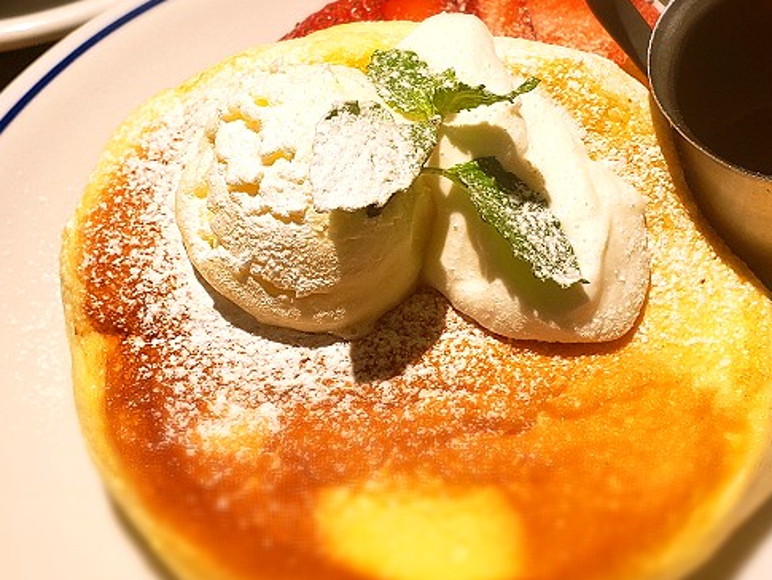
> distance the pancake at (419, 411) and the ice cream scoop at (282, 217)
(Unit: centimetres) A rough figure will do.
4 cm
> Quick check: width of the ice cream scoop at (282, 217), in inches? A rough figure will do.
2 in
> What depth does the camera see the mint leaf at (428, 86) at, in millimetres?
290 mm
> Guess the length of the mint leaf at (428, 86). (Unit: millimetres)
31 mm
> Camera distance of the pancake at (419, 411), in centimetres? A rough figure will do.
29 cm
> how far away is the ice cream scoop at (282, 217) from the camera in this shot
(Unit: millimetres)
282 mm
